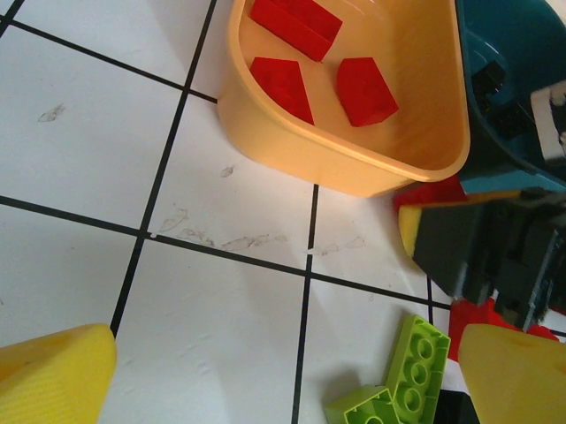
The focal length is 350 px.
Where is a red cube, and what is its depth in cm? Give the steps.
Location: (368, 102)
Edge pixels: (346, 59), (378, 122)
Span in the image = √((378 - 346)² + (122 - 59)²) = 71 px
Real span ≈ 5.3 cm
Depth = focal length × real span / span in the image = 350 × 5.3 / 71 = 26.1 cm
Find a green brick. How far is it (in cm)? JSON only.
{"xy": [413, 383], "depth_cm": 21.0}
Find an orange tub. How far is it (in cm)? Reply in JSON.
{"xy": [411, 39], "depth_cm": 30.4}
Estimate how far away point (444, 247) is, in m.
0.208
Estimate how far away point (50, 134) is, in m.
0.181
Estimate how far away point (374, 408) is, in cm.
18.9
